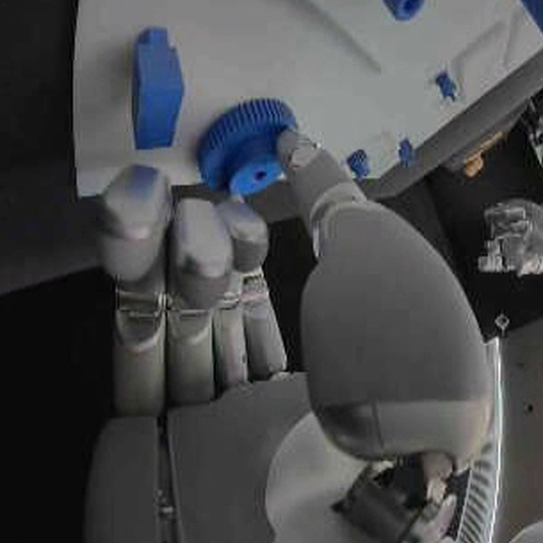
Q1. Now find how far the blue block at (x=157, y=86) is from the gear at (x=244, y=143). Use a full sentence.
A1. Measured point to point, the gear at (x=244, y=143) and the blue block at (x=157, y=86) are 0.068 m apart.

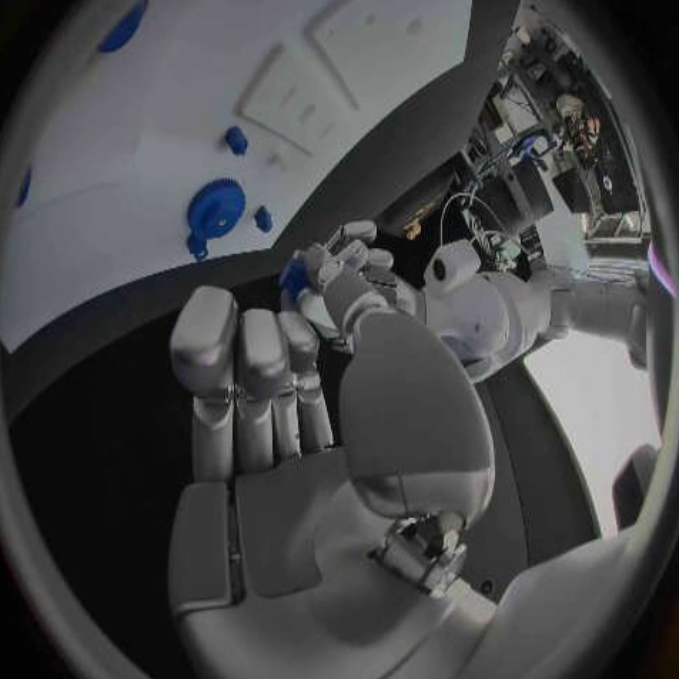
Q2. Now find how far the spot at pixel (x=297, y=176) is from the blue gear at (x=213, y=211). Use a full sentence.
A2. Measured point to point, the blue gear at (x=213, y=211) and the spot at pixel (x=297, y=176) are 0.112 m apart.

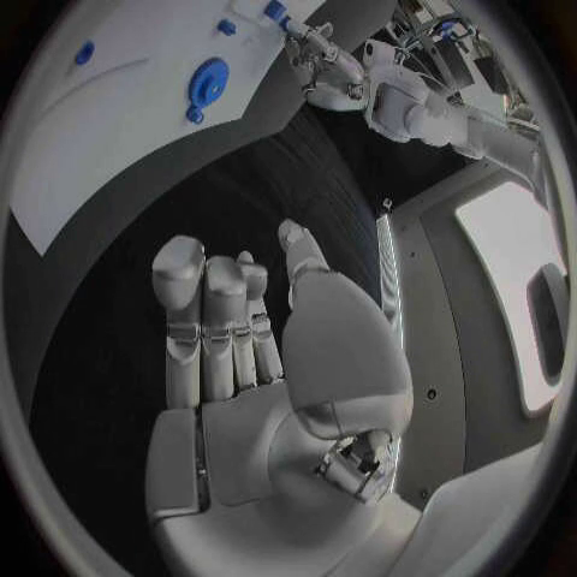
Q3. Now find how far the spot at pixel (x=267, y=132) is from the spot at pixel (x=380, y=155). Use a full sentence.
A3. Measured point to point, the spot at pixel (x=380, y=155) and the spot at pixel (x=267, y=132) are 2.493 m apart.

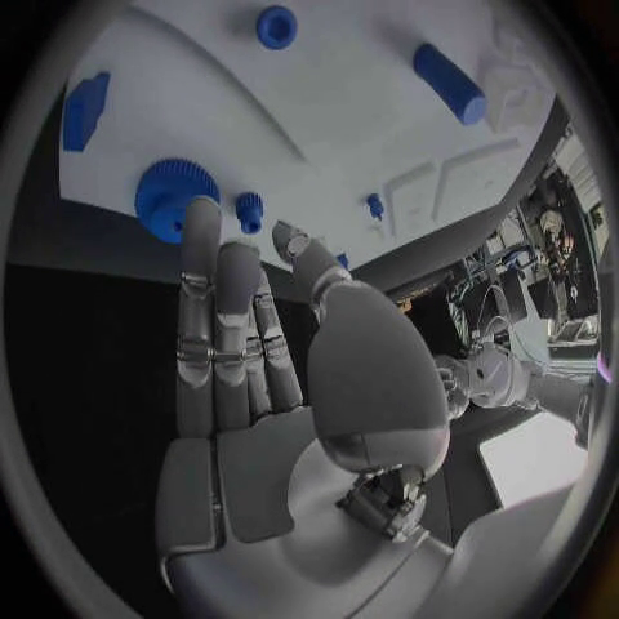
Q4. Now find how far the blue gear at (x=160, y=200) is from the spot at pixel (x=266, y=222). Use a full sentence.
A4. Measured point to point, the spot at pixel (x=266, y=222) and the blue gear at (x=160, y=200) are 0.093 m apart.

